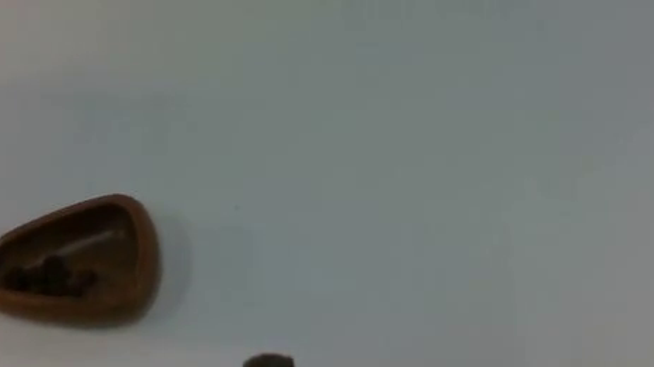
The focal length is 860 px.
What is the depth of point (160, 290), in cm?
45.6
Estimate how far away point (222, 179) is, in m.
0.503
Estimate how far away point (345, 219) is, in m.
0.482
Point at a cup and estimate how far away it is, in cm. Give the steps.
Position in the image: (68, 259)
Edges: (64, 208), (64, 323)
Size in pixels = 323 - 208 = 115 px
Actual size ≈ 6.2 cm
Distance from the camera = focal length * actual size / size in pixels = 860 * 6.2 / 115 = 46.4 cm
